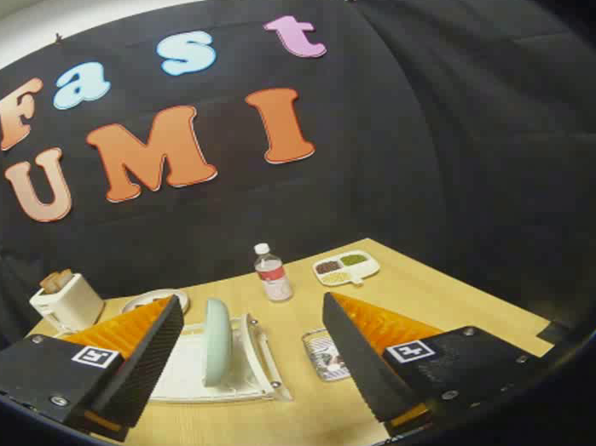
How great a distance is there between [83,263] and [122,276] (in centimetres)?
14.1

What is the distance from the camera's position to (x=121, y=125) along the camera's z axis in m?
0.62

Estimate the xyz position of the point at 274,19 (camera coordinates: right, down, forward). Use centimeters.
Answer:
(-2.9, -71.9, 64.4)

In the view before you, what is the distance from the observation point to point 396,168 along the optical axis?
856 millimetres

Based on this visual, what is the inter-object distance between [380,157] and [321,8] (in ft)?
2.01

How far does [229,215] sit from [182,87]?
0.45 metres

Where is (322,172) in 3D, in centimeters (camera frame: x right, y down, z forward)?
(7.7, -17.1, 81.9)

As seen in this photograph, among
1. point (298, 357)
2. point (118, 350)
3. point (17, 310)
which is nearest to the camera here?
point (118, 350)

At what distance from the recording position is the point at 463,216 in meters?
0.85

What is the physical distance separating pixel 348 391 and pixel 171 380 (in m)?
0.30

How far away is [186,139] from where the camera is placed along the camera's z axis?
688 mm

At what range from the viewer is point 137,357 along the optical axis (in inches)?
2.89

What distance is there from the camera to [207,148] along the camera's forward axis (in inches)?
28.02

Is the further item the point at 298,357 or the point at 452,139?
the point at 452,139

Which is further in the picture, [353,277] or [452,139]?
[452,139]

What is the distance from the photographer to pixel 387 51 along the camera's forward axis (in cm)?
72.4

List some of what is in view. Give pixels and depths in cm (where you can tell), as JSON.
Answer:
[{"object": "white dish rack", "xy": [234, 387], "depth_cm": 36.0}, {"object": "small patterned basket", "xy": [324, 355], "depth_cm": 39.5}, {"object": "round white dish", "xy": [180, 294]}, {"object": "white divided tray", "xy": [345, 266], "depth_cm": 68.9}, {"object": "wooden table", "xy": [439, 294], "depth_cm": 49.0}, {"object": "clear bottle", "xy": [273, 273]}]

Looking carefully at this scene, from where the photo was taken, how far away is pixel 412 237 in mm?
948
